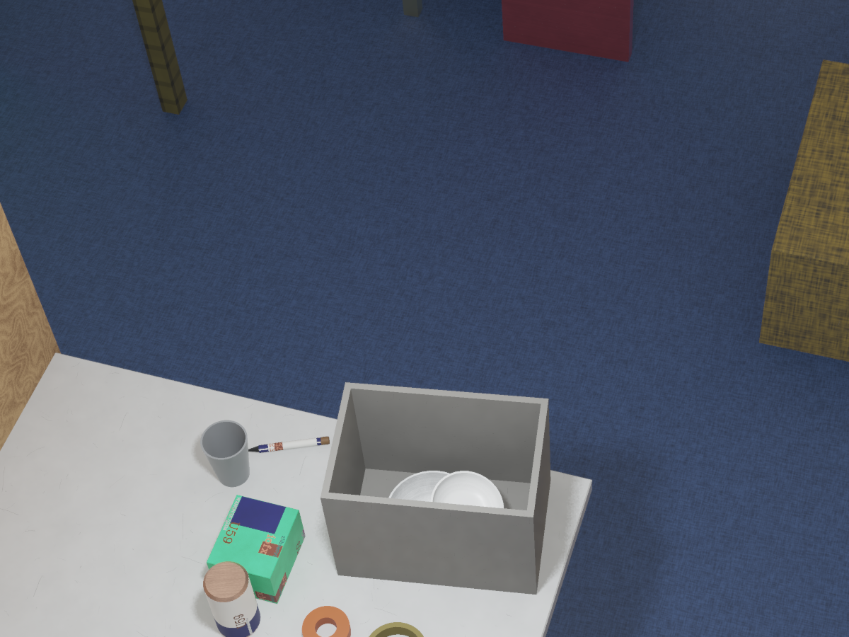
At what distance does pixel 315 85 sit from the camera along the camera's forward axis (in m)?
4.102

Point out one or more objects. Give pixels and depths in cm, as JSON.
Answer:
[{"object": "box", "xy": [260, 543], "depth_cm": 251.8}, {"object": "cup", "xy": [227, 451], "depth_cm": 268.6}]

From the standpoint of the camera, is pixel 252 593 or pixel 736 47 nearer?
pixel 252 593

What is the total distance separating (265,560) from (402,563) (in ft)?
0.660

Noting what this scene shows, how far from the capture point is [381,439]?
8.538 ft

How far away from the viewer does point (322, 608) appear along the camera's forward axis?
8.240 feet

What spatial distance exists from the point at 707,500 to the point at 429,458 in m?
0.894

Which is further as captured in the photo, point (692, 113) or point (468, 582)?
point (692, 113)

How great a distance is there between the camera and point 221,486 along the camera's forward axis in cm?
267.8

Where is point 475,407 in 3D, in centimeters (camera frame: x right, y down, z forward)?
(7.5, 13.0, 249.5)

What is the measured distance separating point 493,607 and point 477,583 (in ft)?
0.137

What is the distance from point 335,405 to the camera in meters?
3.521

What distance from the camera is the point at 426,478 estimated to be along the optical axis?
261.0 cm

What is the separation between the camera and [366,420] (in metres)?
2.566

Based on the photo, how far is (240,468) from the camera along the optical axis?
2.636m

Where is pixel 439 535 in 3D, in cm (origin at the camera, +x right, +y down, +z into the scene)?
(2.2, 30.8, 242.5)

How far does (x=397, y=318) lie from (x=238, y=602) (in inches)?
51.27

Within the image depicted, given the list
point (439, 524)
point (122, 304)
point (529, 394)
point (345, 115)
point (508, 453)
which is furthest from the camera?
point (345, 115)
